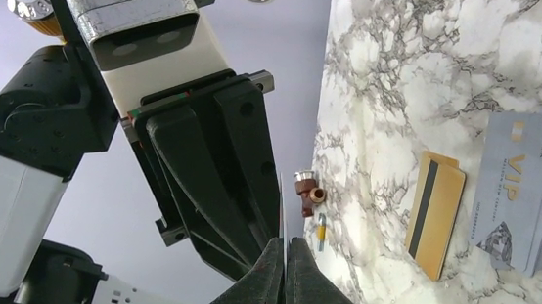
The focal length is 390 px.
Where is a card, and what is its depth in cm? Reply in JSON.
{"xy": [520, 139], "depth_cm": 21.5}
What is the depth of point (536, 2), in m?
0.213
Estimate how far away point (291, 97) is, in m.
0.752
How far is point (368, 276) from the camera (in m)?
0.435
